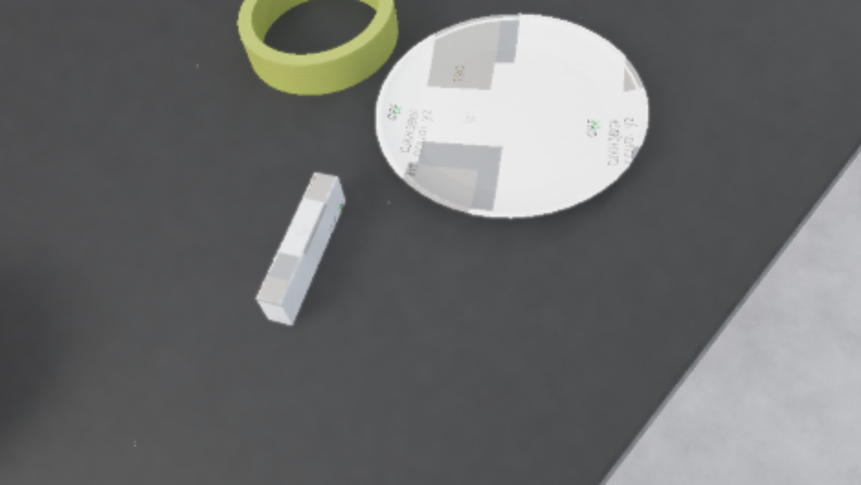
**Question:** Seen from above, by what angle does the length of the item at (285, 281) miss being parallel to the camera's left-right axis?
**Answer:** around 73 degrees

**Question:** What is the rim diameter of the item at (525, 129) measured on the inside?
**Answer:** around 13.2cm

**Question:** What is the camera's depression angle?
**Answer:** around 58 degrees

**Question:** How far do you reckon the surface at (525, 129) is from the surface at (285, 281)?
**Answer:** around 14.9cm

